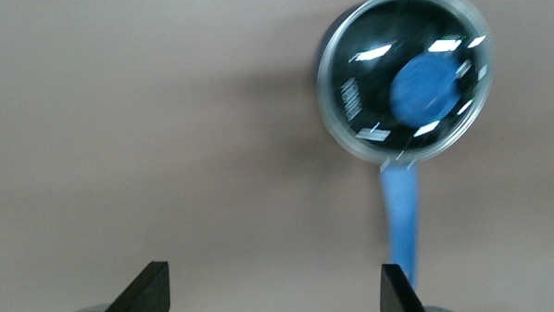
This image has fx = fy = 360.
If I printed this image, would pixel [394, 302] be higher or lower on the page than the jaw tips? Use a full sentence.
In the image, pixel [394, 302] appears lower than the jaw tips.

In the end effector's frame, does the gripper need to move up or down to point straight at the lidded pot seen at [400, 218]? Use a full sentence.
For pointing at the lidded pot seen at [400, 218], the required vertical shift in the end effector's frame is down.

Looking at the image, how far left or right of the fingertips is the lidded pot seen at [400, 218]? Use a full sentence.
Measured left/right from the fingertips, the lidded pot seen at [400, 218] sits 12.5 centimeters right.

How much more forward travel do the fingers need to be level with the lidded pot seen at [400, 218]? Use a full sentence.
To be level with the lidded pot seen at [400, 218], the gripper must still advance 24.1 centimeters.

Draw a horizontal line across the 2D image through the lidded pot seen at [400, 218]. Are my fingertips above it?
No.

